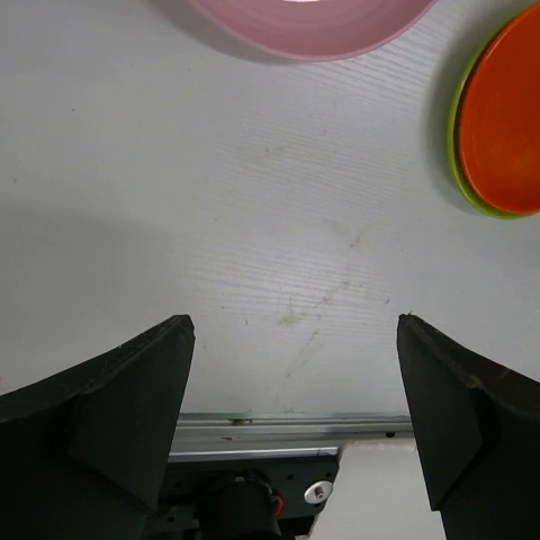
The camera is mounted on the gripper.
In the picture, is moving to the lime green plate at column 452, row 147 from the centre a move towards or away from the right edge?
towards
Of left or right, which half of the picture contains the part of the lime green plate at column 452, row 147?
right
